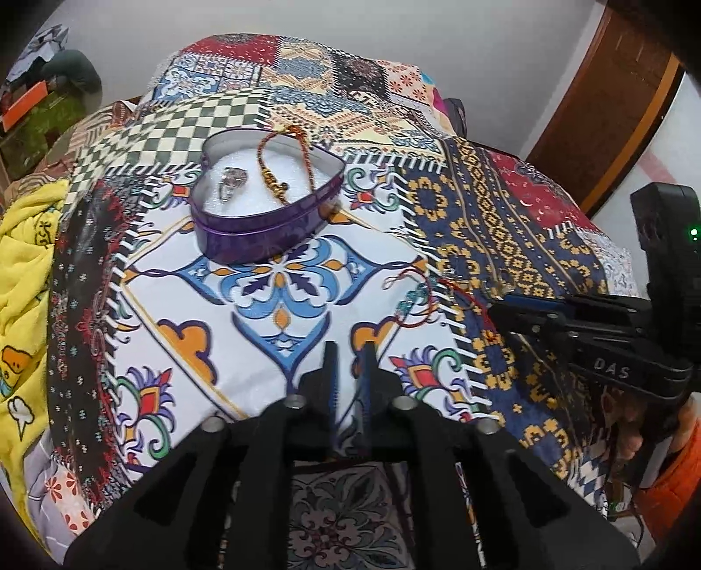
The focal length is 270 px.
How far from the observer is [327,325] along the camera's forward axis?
0.435 feet

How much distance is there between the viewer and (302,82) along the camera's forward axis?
1.484 feet

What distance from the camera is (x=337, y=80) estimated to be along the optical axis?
48.8 centimetres

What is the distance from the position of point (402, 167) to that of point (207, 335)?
7.65 inches

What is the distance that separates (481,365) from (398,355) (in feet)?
0.180

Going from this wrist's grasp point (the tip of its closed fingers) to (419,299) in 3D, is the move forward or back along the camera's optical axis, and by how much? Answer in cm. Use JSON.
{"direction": "forward", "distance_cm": 2.9}

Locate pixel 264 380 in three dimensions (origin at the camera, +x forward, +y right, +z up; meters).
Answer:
(0.106, -0.037, -0.042)

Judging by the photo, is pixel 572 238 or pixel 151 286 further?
pixel 572 238

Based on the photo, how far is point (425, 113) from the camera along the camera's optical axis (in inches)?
22.74

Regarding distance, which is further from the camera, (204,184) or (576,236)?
(576,236)

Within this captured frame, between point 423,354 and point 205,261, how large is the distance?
0.434ft

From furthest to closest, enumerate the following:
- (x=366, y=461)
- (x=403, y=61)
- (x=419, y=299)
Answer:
1. (x=403, y=61)
2. (x=419, y=299)
3. (x=366, y=461)

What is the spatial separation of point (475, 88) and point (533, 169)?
1.568m

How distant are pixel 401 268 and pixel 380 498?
13.2 centimetres

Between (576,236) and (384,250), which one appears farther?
(576,236)

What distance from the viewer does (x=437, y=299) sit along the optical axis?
16.5 cm

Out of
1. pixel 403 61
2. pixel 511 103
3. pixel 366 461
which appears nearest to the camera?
pixel 366 461

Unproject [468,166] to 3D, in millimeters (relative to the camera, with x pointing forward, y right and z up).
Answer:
(246, 122, 122)

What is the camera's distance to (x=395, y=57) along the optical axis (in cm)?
106.6

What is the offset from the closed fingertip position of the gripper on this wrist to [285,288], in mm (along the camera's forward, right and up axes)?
(5, -34, 32)

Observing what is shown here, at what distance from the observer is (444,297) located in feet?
0.546

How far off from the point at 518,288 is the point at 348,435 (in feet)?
0.589

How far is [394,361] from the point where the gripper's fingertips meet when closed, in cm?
2.4

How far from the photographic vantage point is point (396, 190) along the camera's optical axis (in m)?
0.208

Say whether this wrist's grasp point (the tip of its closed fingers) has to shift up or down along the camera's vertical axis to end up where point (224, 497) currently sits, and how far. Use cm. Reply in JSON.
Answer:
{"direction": "down", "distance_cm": 2.4}

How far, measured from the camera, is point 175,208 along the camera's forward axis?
0.484ft

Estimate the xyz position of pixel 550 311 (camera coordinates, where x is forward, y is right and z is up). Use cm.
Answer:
(13.3, 12.3, -1.8)
